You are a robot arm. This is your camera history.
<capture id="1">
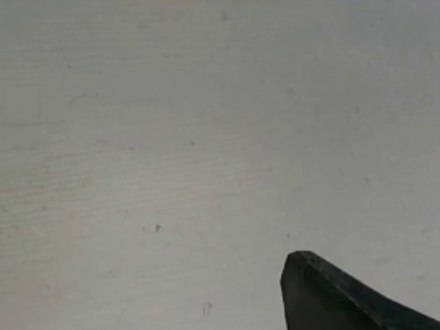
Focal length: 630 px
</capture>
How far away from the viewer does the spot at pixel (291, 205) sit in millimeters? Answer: 325 millimeters
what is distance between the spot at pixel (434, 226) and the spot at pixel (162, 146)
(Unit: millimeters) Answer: 160 millimeters
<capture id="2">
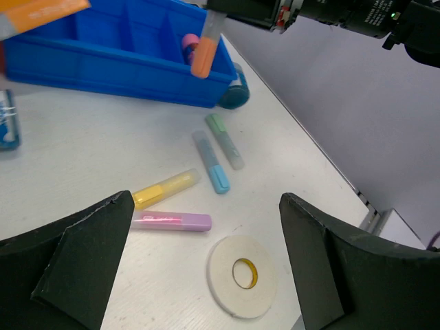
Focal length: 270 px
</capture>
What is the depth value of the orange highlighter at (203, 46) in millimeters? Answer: 320 millimeters
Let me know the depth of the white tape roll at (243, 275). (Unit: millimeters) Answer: 380 millimeters
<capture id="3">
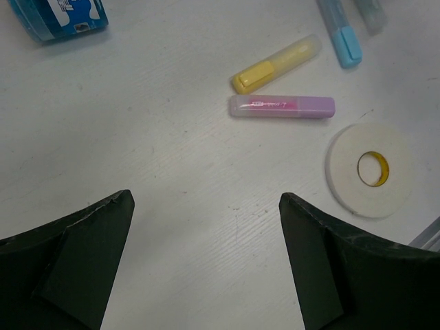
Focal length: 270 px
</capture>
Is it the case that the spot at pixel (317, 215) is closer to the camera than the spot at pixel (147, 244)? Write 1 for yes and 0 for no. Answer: 1
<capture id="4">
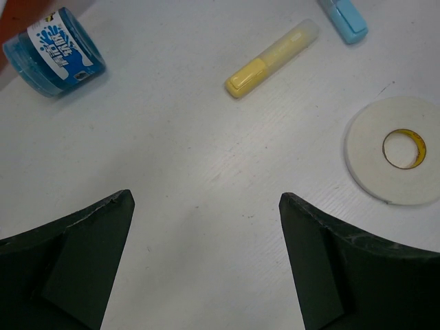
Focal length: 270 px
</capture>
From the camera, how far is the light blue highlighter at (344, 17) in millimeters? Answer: 284 millimeters
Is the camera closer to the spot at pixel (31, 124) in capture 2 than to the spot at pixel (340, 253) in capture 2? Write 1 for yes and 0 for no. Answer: 0
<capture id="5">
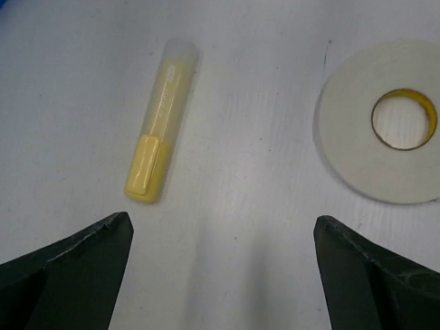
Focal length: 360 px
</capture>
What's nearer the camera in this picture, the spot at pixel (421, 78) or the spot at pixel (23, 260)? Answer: The spot at pixel (23, 260)
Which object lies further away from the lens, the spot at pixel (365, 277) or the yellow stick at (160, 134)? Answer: The yellow stick at (160, 134)
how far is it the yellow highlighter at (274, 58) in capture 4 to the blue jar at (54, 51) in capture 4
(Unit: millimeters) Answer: 220 millimeters
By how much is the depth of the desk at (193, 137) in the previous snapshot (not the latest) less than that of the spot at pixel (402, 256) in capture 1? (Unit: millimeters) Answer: 52 millimeters
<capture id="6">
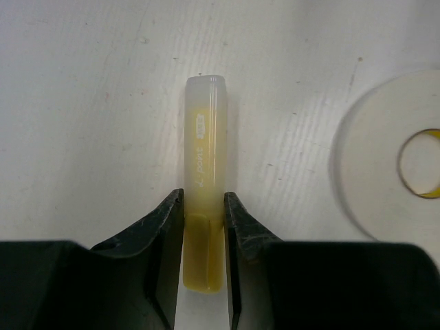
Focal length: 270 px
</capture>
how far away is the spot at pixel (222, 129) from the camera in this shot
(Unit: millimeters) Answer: 147 millimeters
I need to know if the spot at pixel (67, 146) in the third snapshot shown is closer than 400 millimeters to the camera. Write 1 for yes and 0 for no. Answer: 1
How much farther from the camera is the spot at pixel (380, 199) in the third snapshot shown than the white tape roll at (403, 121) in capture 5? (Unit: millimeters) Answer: 74 millimeters
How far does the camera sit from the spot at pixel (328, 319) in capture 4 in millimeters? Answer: 87 millimeters
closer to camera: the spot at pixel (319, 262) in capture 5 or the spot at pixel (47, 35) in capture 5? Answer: The spot at pixel (319, 262) in capture 5
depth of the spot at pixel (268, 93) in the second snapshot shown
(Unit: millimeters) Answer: 672 millimeters
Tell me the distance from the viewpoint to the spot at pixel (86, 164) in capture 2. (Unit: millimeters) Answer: 356 millimeters
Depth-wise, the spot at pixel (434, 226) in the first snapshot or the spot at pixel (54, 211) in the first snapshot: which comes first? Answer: The spot at pixel (54, 211) in the first snapshot
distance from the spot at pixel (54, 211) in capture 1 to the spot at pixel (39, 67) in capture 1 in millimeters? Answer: 69 millimeters
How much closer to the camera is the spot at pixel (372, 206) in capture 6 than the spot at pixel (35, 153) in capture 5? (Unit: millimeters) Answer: 116 millimeters
